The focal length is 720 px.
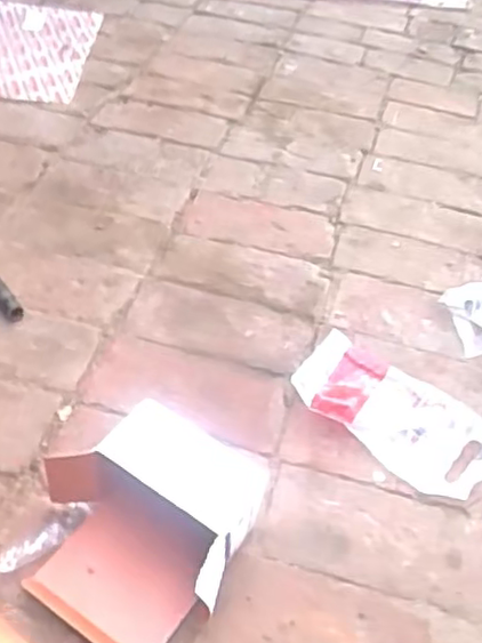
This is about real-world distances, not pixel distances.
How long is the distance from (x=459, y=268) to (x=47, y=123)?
738 mm

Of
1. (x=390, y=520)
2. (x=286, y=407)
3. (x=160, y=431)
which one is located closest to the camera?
(x=160, y=431)

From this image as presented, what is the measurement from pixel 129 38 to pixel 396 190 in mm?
711

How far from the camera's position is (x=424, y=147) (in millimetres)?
1247

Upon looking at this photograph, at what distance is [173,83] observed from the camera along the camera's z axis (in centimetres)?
137.6

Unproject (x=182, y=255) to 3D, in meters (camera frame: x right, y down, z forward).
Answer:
(-0.083, -0.092, 1.016)

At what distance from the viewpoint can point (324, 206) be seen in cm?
111.0

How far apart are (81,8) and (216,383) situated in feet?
3.669

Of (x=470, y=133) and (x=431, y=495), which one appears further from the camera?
(x=470, y=133)

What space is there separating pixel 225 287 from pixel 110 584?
1.421ft

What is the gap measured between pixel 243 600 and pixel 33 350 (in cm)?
39.4

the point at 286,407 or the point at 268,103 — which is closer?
the point at 286,407

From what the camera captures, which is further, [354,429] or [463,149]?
[463,149]

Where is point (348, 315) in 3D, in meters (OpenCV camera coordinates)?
(0.139, -0.007, 0.940)

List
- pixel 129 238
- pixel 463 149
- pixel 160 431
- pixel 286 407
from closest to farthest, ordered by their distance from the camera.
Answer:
1. pixel 160 431
2. pixel 286 407
3. pixel 129 238
4. pixel 463 149

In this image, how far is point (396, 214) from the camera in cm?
110.7

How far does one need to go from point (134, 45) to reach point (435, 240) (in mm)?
801

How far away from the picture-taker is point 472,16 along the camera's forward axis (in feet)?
5.369

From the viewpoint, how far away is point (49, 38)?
150.8 cm

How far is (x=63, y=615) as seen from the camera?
633mm

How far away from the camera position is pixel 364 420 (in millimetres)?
802

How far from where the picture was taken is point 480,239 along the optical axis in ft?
3.525

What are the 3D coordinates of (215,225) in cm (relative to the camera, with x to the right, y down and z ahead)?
(-3.8, -14.0, 106.4)
